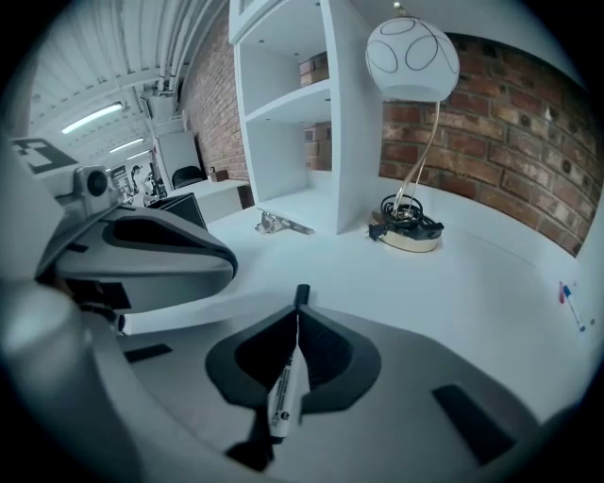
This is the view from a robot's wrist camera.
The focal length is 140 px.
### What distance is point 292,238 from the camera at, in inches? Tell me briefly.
The camera is 10.5 inches from point 292,238.

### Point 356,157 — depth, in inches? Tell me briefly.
I'd say 8.8 inches.

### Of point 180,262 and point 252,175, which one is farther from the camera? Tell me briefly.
Point 252,175 sits farther back.

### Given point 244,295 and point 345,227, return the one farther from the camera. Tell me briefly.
The more distant is point 345,227.

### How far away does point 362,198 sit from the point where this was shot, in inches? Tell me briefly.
Somewhere near 12.1 inches.

